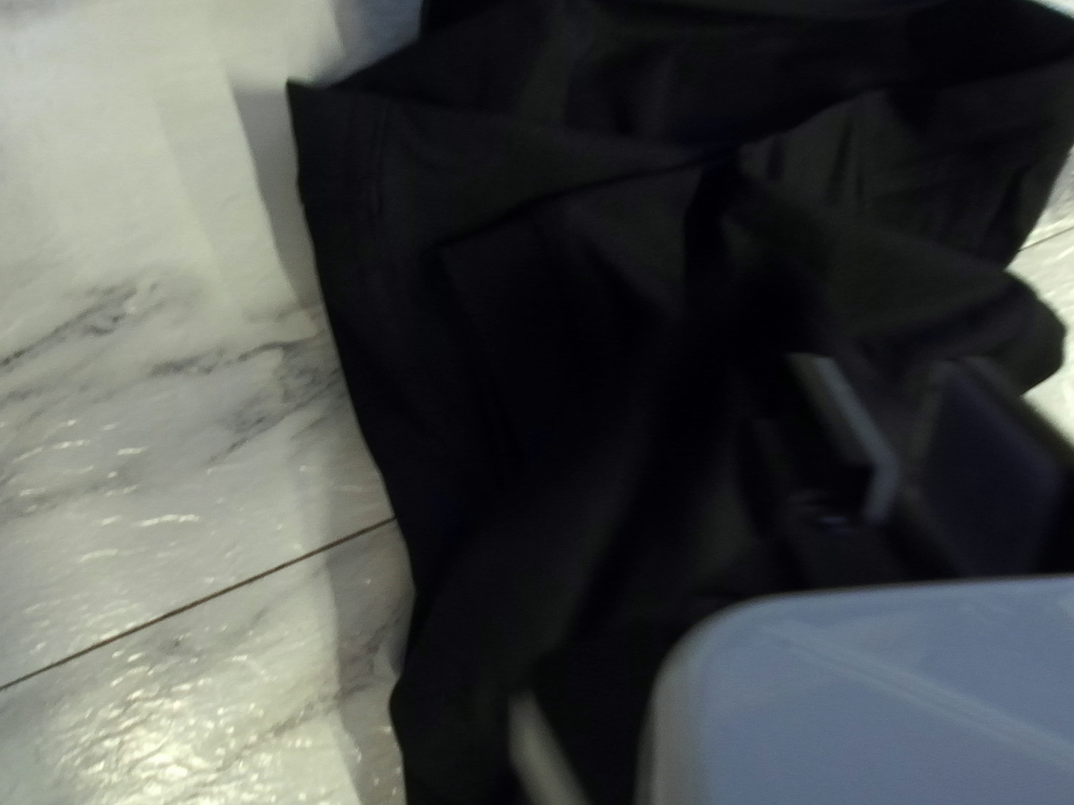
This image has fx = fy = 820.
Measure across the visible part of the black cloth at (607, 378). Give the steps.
Real size: about 23.6 cm
Edges: (360, 421), (1040, 303)
Apparent size = sqrt((1040 - 360)^2 + (421 - 303)^2) = 690 px
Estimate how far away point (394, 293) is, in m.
0.23
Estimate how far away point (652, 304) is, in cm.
24.7
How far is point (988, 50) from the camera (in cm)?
28.2
